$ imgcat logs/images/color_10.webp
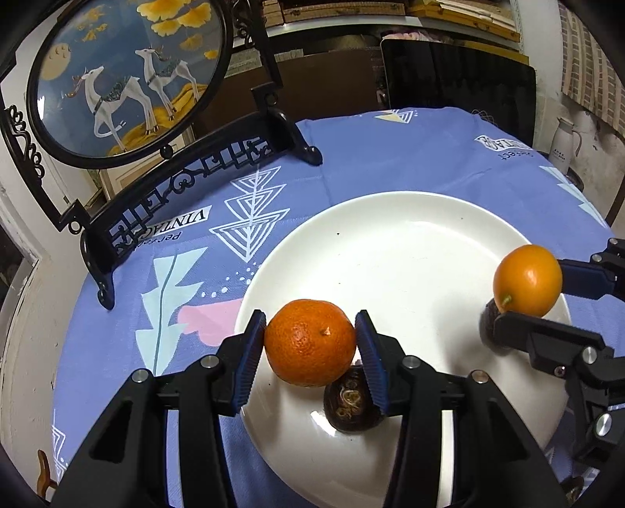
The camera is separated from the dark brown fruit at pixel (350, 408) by 4.4 in.
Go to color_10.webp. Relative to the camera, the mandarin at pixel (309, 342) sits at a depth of 3.9 in.
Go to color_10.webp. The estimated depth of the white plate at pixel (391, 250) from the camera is 8.0 in.
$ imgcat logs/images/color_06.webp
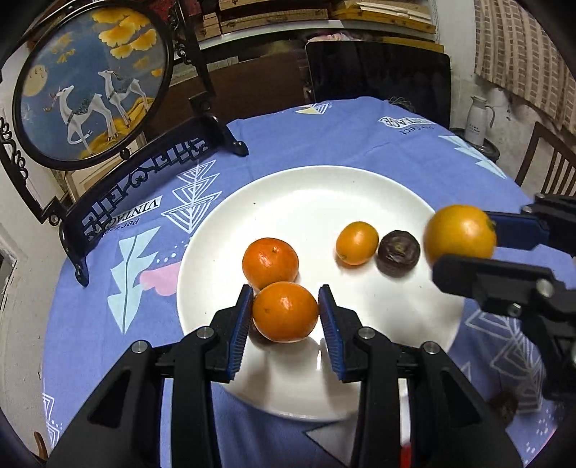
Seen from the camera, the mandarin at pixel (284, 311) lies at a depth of 4.2 in.
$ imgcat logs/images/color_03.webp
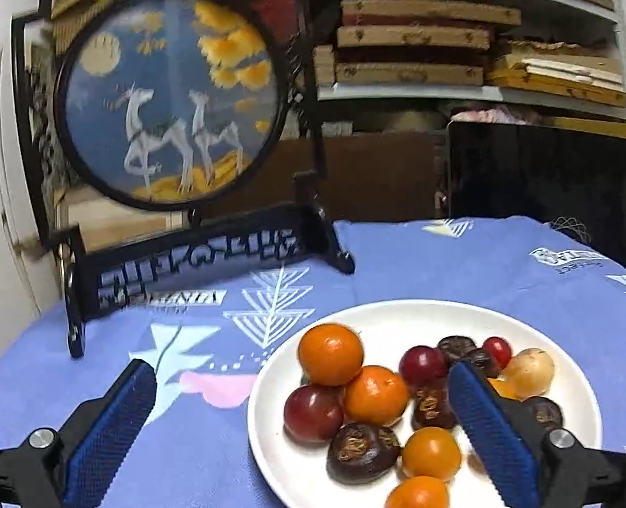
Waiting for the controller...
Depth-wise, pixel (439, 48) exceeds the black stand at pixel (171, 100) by 26.5 in.
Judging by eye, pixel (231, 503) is 7.3 in from the camera.
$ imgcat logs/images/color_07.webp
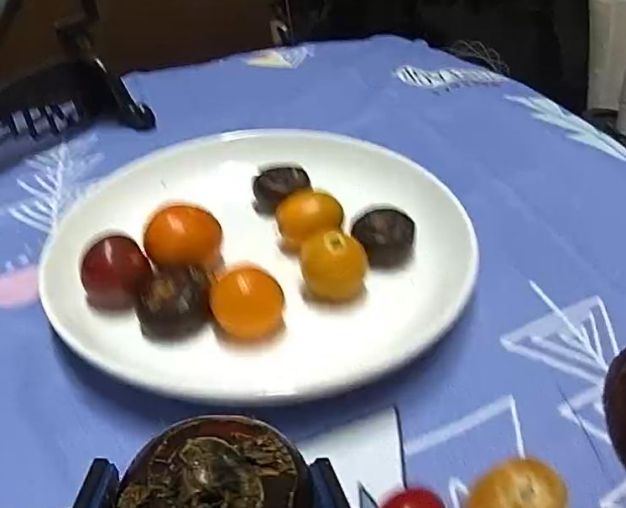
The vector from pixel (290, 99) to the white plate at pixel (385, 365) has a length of 16.0 in.
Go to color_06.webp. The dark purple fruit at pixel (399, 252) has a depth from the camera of 6.8 in.
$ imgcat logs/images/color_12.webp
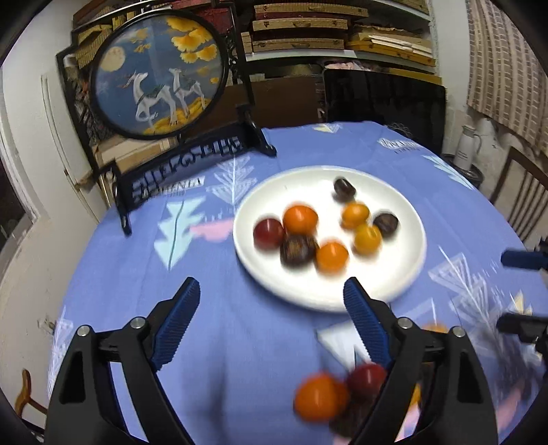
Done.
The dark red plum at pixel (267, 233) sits 9.7 in from the camera.
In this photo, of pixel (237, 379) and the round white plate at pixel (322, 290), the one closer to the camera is pixel (237, 379).
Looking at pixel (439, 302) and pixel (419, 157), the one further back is pixel (419, 157).
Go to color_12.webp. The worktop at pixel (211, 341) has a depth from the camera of 7.6 in.
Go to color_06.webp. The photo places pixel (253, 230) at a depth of 9.6 in.
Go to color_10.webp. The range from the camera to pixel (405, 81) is 29.9 in.
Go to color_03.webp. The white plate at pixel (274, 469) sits 7.0 in from the camera.
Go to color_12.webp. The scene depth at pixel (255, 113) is 42.4 in.
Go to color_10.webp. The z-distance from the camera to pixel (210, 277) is 9.3 in.
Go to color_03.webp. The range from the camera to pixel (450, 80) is 42.7 in.
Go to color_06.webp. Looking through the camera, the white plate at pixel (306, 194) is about 10.3 in away.
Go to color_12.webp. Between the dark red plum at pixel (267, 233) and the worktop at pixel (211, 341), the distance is 5.5 in.
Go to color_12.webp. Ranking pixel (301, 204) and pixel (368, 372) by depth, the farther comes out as pixel (301, 204).
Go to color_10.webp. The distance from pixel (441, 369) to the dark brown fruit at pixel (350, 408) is 2.8 in.
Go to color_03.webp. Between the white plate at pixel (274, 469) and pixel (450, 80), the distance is 49.8 in.
